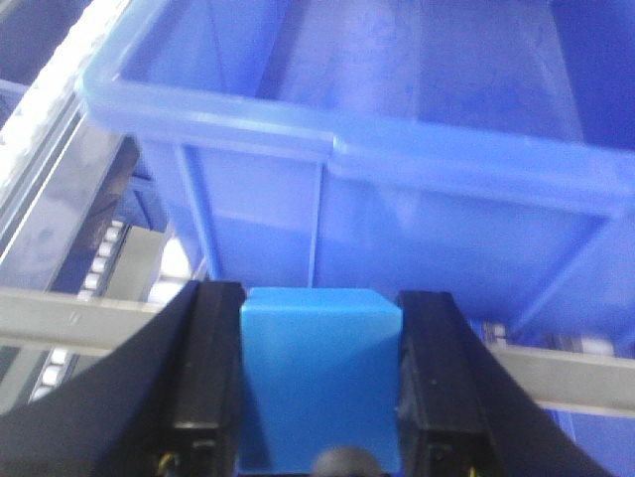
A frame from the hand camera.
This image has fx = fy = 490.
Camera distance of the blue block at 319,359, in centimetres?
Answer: 10.5cm
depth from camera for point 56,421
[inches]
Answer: 2.6in
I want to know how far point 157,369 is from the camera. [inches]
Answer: 3.3in
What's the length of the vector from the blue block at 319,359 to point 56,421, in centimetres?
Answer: 5.3cm
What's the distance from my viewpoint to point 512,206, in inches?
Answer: 9.1in
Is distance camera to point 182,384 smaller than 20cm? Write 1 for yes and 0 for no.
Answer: 1
